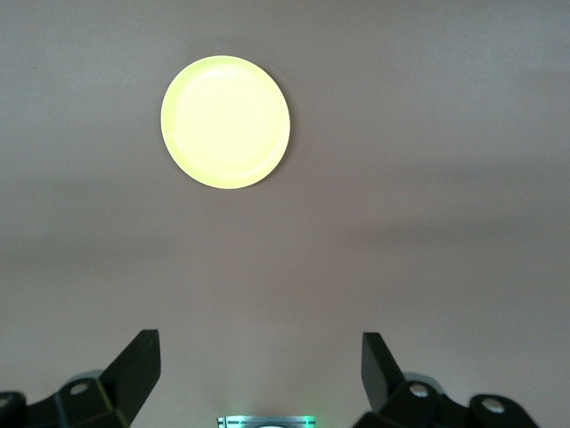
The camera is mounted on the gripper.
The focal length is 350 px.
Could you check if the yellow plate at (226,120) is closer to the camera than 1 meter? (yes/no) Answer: yes
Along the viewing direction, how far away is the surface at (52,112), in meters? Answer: 0.505 meters
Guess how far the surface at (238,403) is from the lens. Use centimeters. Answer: 66.9 centimeters
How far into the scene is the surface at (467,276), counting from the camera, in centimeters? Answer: 57.7 centimeters
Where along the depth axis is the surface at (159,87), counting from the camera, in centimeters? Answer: 49.3 centimeters
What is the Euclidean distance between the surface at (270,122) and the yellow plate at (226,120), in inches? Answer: 2.5 inches
